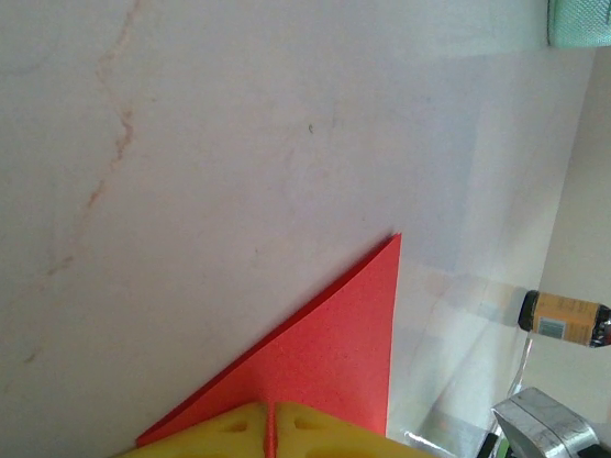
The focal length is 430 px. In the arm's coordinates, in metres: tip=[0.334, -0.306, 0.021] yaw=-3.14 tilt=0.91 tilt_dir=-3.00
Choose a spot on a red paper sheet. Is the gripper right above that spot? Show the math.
Red paper sheet: pixel (325, 359)
Spot straight below the gripper: (253, 415)
Gap right in the picture ≈ 0.028 m
Gap up in the picture ≈ 0.001 m
Picture right, in the arm's axes = (cos(yaw), sin(yaw)) = (cos(-3.14), sin(-3.14)) = (-1.000, -0.002)
Picture up, in the arm's axes = (-sin(yaw), cos(yaw)) = (0.002, -1.000)
Move = gap right × picture right + gap up × picture up = 0.028 × (-1.000, -0.002) + 0.001 × (0.002, -1.000) = (-0.028, -0.001) m
New position = tip + move = (0.334, -0.306) + (-0.028, -0.001) = (0.306, -0.307) m
Length of the move = √((-0.028)² + (-0.001)²) = 0.028 m
Lined up (within 0.02 m)? 0.028 ≥ 0.02, so no
